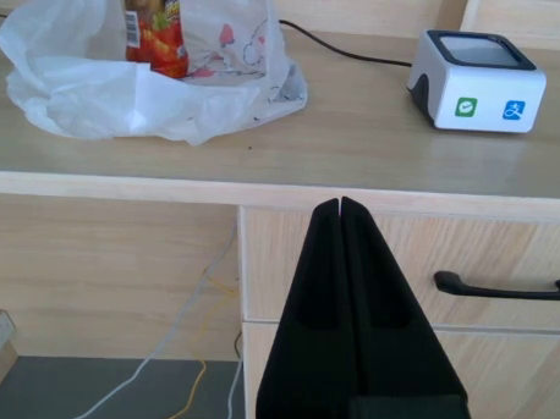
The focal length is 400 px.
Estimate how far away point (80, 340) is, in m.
1.12
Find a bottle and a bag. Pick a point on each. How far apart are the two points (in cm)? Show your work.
Bottle: pixel (153, 29), depth ≈ 38.9 cm
Bag: pixel (153, 91), depth ≈ 24.1 cm
Offset across the image ≈ 12.7 cm
Depth offset = 38.9 - 24.1 = 14.8 cm
Straight-line distance = √(offset across the image² + depth offset²) = √(12.7² + 14.8²) = 19.5 cm
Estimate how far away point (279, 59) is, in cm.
35.5
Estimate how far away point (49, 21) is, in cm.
34.5
